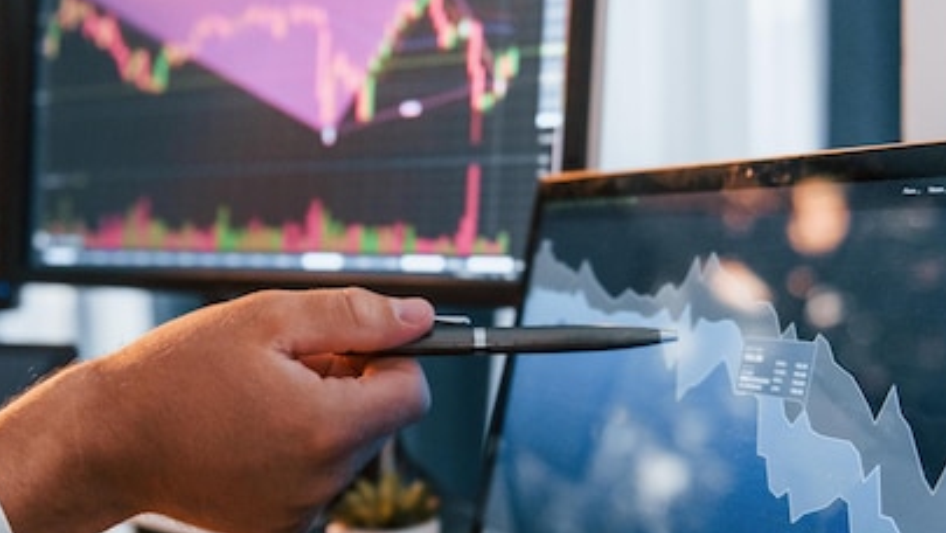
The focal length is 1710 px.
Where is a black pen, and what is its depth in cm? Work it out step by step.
Position in the image: (529, 340)
Opposite edges: (384, 351), (673, 335)
Size in the image = √((673 - 384)² + (351 - 335)²) = 289 px
Actual size ≈ 11.8 cm
Distance from the camera = focal length × actual size / size in the image = 1710 × 11.8 / 289 = 69.8 cm
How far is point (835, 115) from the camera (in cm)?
95.8
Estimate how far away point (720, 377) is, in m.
0.735
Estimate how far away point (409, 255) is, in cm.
98.6
